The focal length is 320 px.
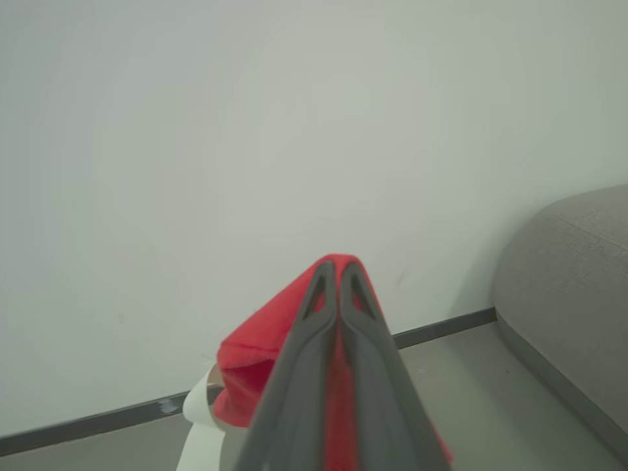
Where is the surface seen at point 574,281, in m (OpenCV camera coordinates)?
(0.383, 0.069, 0.432)

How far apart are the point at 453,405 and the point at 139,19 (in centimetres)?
72.3

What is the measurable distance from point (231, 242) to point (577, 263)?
19.90 inches

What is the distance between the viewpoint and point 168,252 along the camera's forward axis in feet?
1.50

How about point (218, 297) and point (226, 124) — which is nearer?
point (226, 124)

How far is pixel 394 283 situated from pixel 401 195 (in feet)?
0.60

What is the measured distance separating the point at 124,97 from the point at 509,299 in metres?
0.66

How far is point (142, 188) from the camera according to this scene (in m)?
0.41

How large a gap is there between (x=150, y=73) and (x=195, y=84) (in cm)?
4.6

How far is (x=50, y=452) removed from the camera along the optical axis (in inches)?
21.20

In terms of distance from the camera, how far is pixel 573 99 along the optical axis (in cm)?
47.4

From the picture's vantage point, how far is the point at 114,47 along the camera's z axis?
33.1 cm

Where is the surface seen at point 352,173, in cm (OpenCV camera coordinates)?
(5.6, -9.0, 46.0)

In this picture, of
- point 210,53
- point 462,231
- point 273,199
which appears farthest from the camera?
point 462,231

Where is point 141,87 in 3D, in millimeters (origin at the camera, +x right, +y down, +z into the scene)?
(-188, -161, 355)

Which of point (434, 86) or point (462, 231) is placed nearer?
point (434, 86)

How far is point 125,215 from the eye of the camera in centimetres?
41.8

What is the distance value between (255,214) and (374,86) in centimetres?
23.7

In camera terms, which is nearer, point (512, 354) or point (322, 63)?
point (322, 63)

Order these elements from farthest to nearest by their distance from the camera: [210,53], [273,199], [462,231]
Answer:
[462,231], [273,199], [210,53]

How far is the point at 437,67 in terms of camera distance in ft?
1.34

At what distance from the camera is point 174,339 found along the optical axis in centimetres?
53.3

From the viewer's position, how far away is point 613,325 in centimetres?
38.1
